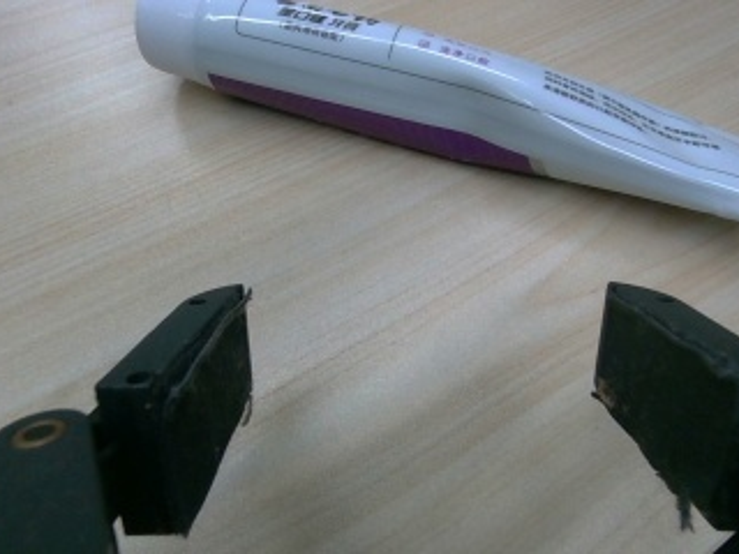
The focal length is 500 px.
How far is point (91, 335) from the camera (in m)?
0.126
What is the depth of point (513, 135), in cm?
14.2
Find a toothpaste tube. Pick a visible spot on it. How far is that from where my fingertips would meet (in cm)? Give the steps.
Where the fingertips would meet: at (428, 310), depth ~ 11.4 cm
Toothpaste tube: at (474, 98), depth ~ 14.0 cm
Forward = object depth - fingertip depth = 14.0 - 11.4 = 2.6 cm
Right of the fingertips ~ 1.5 cm
Down from the fingertips ~ -5.8 cm
Straight-line distance = sqrt(forward**2 + right**2 + down**2) = sqrt(2.6**2 + 1.5**2 + (-5.8)**2) = 6.5 cm
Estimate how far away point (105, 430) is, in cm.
6.1
